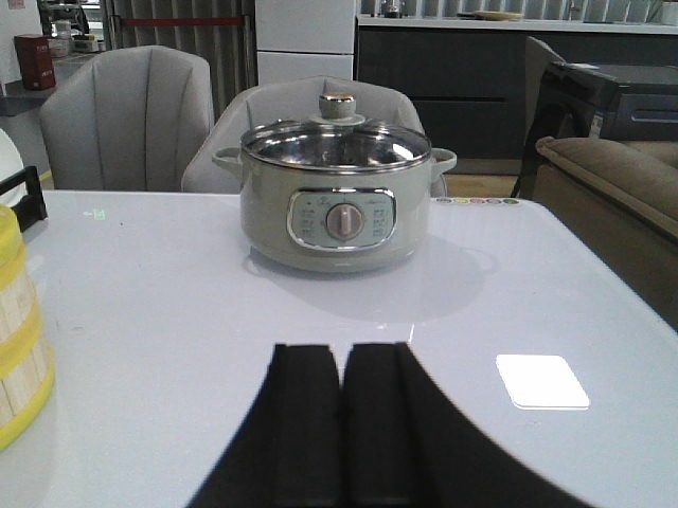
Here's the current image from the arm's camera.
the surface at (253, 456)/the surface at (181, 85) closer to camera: surface at (253, 456)
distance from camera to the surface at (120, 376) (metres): 0.459
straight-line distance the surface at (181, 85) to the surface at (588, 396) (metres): 1.291
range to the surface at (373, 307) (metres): 0.572
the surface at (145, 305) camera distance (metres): 0.563
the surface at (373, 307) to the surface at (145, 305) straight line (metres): 0.246
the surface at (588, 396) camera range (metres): 0.449
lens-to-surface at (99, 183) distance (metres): 1.538
